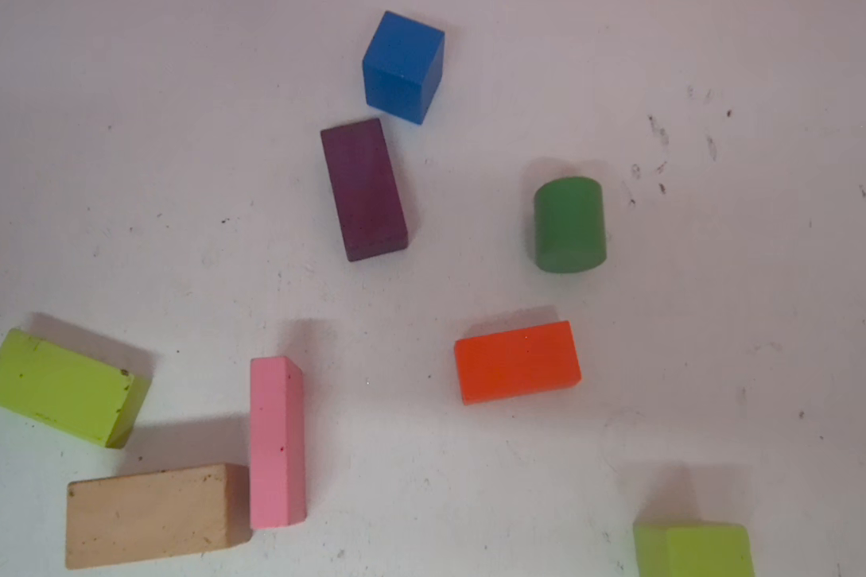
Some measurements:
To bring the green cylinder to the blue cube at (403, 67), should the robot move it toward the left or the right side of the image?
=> Left
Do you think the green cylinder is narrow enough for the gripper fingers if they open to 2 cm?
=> Nope
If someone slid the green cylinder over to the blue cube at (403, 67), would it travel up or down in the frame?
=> Up
